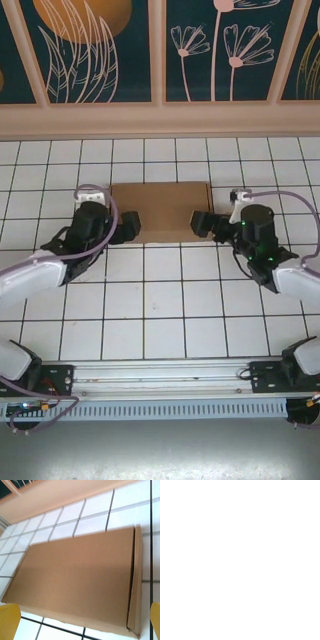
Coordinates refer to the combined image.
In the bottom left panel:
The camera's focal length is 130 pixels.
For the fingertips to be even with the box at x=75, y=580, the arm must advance 4.5 in.
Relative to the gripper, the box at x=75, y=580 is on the left.
